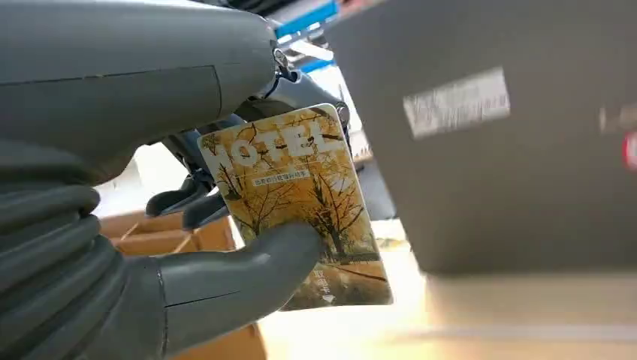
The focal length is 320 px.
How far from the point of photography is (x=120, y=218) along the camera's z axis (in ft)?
0.984

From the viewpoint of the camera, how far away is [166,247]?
8.97 inches

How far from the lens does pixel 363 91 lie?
0.230m
